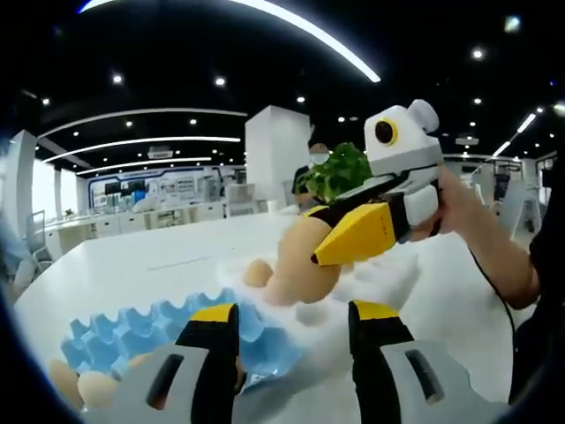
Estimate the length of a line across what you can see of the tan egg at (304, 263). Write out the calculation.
Actual size ≈ 3.9 cm
Opposite edges: (278, 256), (339, 274)
Size in the image = √((339 - 278)² + (274 - 256)²) = 64 px
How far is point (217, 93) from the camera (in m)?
2.807
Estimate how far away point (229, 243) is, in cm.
54.3
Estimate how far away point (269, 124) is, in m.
3.295
